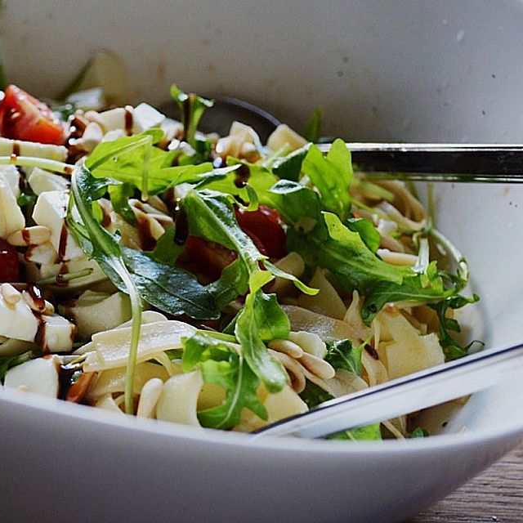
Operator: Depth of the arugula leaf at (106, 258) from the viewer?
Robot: Somewhere near 0.401 m.
